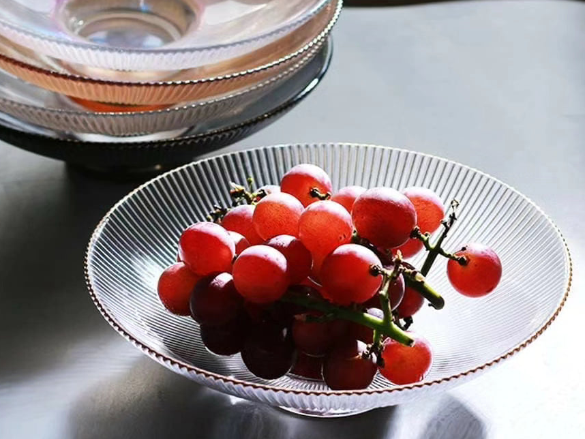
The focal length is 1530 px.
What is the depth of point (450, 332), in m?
0.72
